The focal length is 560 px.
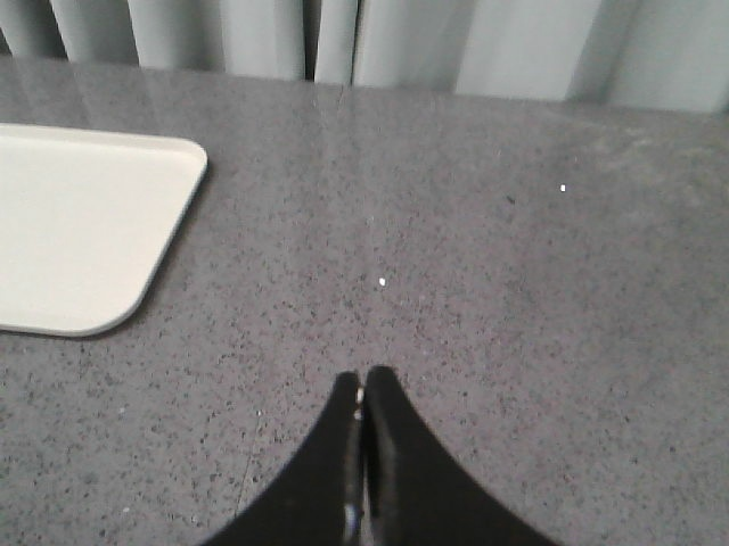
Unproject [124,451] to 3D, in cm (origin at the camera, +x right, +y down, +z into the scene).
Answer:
(-12.7, 10.3, 30.5)

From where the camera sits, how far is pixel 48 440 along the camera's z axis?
1.008 feet

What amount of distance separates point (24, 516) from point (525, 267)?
0.343m

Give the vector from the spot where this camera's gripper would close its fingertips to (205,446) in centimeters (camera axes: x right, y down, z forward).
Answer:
(-8.8, 7.0, 19.2)

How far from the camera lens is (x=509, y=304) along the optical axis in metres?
0.392

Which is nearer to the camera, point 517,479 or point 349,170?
point 517,479

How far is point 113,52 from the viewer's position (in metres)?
0.638

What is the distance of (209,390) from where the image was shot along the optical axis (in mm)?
333

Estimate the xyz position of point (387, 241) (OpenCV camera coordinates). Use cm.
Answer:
(2.1, -1.4, 43.3)

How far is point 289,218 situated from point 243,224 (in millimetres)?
37

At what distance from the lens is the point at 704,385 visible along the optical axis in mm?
351

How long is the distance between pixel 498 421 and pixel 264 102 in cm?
39.8

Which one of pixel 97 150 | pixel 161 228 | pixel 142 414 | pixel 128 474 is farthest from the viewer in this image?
pixel 97 150

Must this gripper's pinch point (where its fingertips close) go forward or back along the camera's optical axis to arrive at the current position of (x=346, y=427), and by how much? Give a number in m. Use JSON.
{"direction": "back", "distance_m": 0.028}

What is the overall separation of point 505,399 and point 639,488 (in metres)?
0.081

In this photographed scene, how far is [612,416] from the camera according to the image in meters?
0.333

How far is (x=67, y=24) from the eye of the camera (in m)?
0.610

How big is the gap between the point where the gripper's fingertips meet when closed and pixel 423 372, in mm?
238

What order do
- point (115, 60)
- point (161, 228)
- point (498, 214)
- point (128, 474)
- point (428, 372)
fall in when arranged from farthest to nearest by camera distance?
point (115, 60) > point (498, 214) > point (161, 228) > point (428, 372) > point (128, 474)

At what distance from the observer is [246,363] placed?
13.68 inches

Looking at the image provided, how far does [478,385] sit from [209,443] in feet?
0.528

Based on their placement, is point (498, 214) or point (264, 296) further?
point (498, 214)

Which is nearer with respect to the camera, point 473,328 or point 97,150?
point 473,328

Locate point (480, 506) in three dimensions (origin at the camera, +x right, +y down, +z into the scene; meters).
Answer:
(0.014, 0.029, 0.067)

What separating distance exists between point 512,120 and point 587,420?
0.339 meters

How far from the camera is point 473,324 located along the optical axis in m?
0.378

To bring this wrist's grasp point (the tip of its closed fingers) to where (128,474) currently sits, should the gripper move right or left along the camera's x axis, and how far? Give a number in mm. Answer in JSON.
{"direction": "left", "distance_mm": 125}
